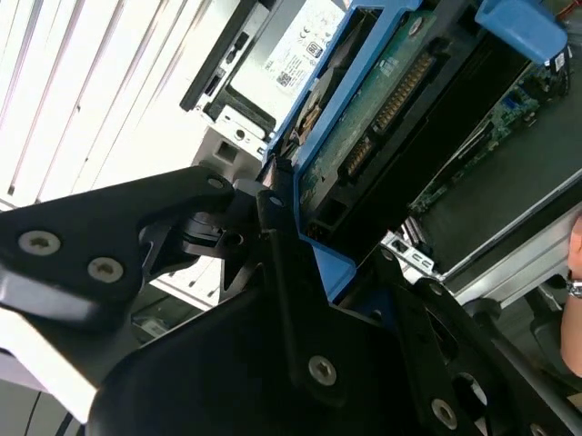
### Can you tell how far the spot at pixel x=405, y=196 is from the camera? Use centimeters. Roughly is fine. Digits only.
12

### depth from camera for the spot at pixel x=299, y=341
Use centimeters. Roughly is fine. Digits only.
7

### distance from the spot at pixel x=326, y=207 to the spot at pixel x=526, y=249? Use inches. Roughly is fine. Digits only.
24

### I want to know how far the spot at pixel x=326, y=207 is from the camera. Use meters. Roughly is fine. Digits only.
0.13

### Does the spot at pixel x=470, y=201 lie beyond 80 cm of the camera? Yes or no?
no

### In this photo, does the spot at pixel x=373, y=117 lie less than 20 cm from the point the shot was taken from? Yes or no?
yes

